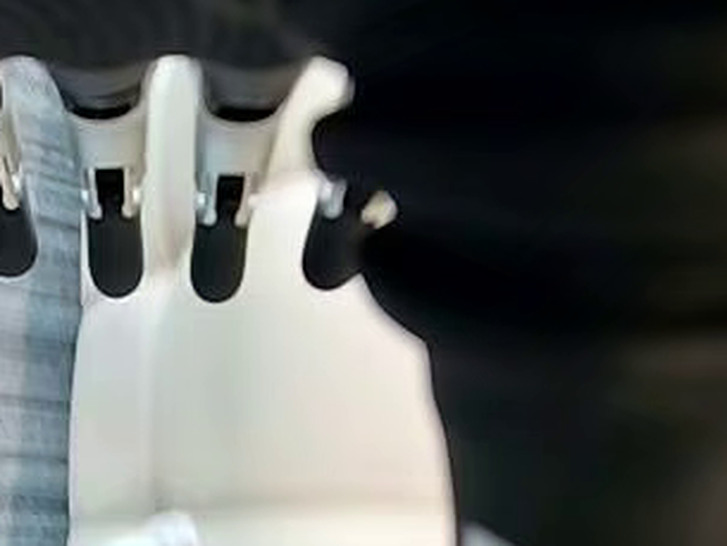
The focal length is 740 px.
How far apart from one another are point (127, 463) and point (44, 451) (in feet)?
0.373

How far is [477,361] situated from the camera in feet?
0.211

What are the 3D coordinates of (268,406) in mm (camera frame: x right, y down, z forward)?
(-55, 77, 430)

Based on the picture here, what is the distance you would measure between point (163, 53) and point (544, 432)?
0.062 metres

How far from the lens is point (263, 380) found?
1.444ft

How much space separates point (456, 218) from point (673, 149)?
16 mm

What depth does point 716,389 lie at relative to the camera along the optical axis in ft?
0.192

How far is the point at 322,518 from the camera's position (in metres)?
0.383

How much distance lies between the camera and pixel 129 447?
553 mm

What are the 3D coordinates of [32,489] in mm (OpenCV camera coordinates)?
(-285, 184, 592)

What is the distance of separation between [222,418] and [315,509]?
10.4 centimetres

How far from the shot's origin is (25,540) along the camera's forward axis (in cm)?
57.5

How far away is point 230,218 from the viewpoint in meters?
0.175

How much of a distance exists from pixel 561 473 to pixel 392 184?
28 mm

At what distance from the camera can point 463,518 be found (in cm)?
7.4

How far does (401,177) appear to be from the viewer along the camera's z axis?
0.222ft

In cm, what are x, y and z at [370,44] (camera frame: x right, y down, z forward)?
(0.0, -1.8, 6.5)
